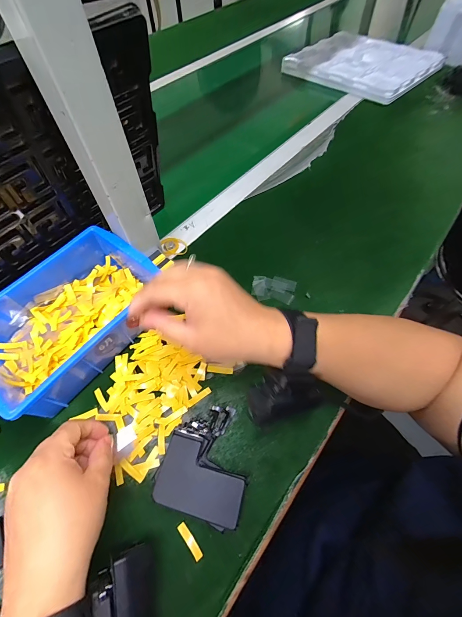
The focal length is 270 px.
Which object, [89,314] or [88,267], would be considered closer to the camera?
[89,314]

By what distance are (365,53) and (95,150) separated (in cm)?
84.0

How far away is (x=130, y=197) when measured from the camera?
0.952 feet

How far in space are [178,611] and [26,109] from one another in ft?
1.40

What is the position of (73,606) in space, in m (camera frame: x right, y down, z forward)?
(-0.097, 0.183, 0.166)

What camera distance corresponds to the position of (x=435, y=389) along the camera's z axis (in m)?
0.24

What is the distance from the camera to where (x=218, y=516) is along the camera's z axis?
22.5cm

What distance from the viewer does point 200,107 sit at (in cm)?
75.1

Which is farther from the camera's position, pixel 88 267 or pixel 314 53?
pixel 314 53

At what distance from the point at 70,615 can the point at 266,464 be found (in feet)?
0.55

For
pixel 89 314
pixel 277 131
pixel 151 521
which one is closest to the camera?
pixel 151 521

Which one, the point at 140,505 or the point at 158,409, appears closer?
the point at 140,505

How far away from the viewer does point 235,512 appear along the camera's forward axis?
22.6 cm

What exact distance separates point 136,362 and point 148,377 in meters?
0.03

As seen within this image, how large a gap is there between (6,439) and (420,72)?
1030 millimetres

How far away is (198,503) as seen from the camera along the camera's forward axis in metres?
0.23

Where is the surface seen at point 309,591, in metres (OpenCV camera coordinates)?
(0.071, 0.254, 0.244)

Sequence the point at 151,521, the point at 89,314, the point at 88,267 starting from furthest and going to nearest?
the point at 88,267 → the point at 89,314 → the point at 151,521

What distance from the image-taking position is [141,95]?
0.995 ft

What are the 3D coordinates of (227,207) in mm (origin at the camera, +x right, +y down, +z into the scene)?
(-6, -168, 450)

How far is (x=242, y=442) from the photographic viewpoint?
0.28 metres

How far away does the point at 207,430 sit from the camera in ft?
0.89

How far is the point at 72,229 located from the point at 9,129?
0.414 feet
